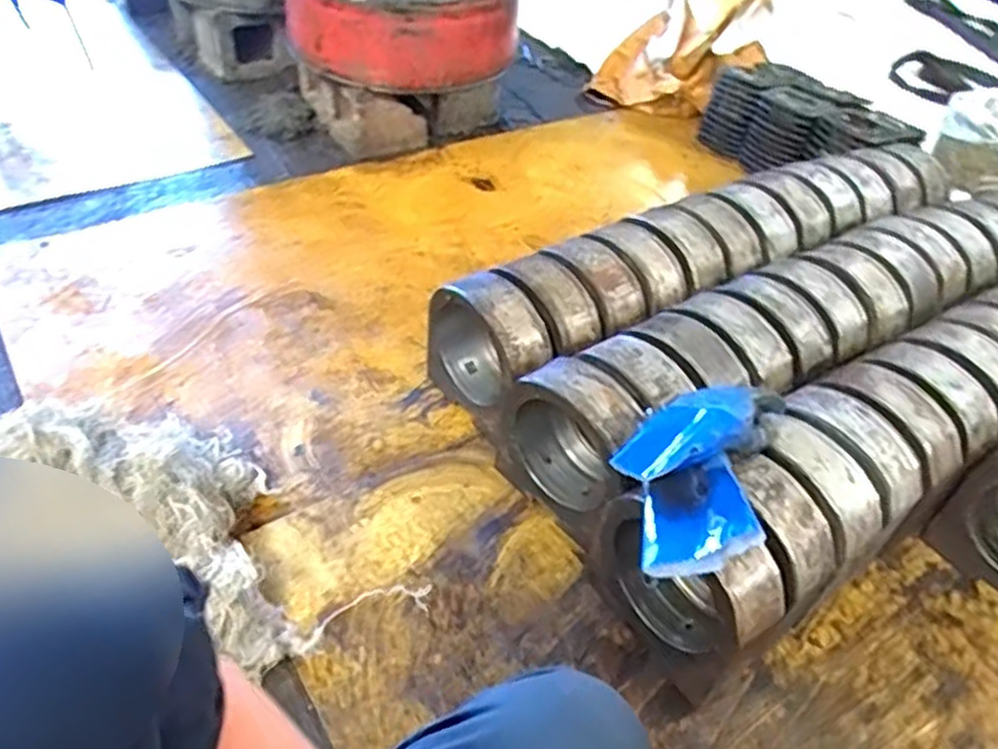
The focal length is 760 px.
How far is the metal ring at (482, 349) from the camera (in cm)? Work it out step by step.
Endpoints: (489, 271), (489, 408)
Physical size ≈ 21.8 cm
Size in the image = 408 − 271 = 137 px
Distance from the camera = focal length × physical size ÷ size in the image = 760 × 21.8 ÷ 137 = 120.9 cm
